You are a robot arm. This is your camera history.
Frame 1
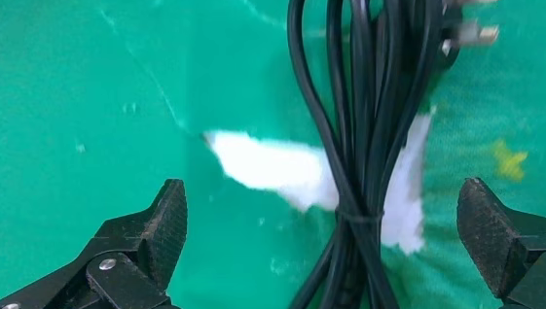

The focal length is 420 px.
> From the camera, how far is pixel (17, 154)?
0.273 metres
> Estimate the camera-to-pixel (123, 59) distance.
0.240 metres
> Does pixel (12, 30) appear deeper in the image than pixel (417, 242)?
Yes
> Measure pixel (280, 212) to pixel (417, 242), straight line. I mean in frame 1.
0.068 metres
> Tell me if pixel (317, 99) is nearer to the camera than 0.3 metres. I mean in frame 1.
Yes
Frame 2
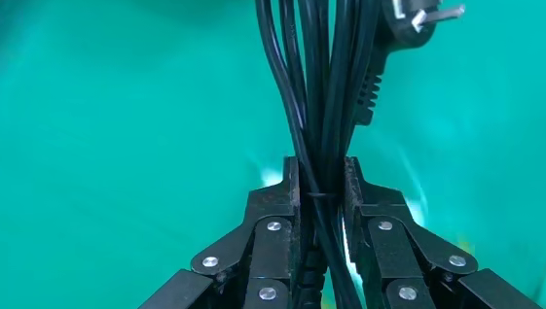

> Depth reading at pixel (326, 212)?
0.155 metres
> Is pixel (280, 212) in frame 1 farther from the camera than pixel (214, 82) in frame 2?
No
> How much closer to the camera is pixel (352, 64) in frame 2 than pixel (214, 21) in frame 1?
0.077 metres
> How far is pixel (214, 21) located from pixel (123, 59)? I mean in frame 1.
0.059 metres
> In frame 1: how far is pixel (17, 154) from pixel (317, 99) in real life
0.201 metres
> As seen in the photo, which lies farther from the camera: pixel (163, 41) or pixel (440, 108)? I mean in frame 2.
Pixel (163, 41)
